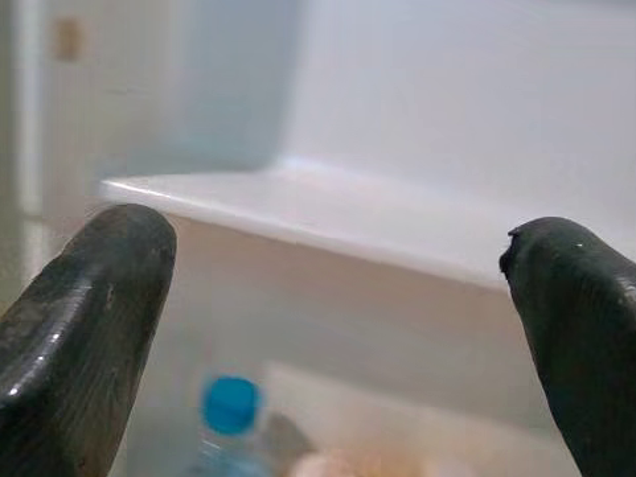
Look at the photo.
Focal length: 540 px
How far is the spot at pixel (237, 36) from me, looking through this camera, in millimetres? It's roughly 235 mm from the lens.
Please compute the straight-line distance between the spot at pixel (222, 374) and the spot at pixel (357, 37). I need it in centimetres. Straight line: 18.4 cm.
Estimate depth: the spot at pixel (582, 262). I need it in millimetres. Roughly 81 mm.
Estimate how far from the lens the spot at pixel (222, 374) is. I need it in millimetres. I'd estimate 283 mm.
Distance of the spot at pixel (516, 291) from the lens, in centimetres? Maybe 10.0 cm.
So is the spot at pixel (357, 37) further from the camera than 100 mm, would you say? Yes.
